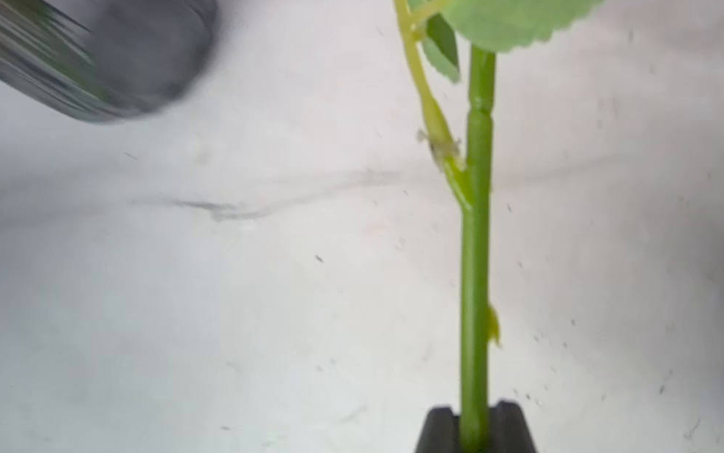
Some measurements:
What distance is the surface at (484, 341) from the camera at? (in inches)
3.4in
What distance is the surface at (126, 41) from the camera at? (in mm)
242mm
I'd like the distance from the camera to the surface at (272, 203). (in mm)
254mm
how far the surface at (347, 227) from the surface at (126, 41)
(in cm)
12.7cm
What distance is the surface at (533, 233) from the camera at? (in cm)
20.2cm
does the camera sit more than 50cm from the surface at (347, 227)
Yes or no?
no
